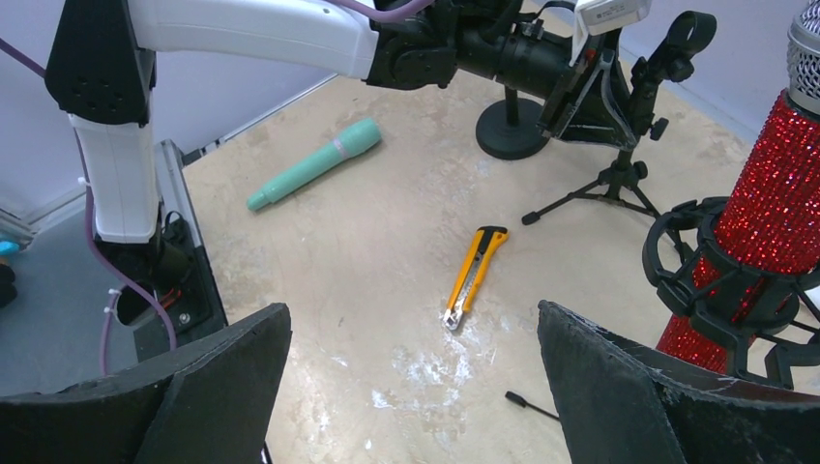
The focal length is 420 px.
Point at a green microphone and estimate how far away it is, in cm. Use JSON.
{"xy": [314, 163], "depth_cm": 64.1}
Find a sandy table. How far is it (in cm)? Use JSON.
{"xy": [337, 280], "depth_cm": 56.9}
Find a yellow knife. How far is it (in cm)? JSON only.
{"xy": [474, 275], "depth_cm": 51.8}
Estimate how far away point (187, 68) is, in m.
0.709
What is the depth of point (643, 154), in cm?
55.7
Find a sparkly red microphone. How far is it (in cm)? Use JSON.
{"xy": [775, 214], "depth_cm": 16.6}
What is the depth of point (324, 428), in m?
0.480
